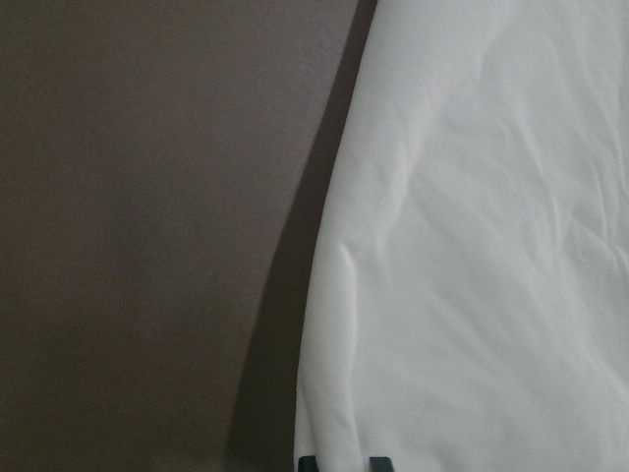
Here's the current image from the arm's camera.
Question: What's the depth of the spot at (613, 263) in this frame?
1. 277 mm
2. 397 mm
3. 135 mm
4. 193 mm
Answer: 1

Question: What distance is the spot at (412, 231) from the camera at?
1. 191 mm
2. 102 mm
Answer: 1

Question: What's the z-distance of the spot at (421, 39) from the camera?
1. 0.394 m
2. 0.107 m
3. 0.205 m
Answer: 3

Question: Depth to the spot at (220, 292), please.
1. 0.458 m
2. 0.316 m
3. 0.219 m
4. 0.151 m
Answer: 4

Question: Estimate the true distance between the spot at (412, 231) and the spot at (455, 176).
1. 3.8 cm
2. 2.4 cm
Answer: 1

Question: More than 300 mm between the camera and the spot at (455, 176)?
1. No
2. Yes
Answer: 1

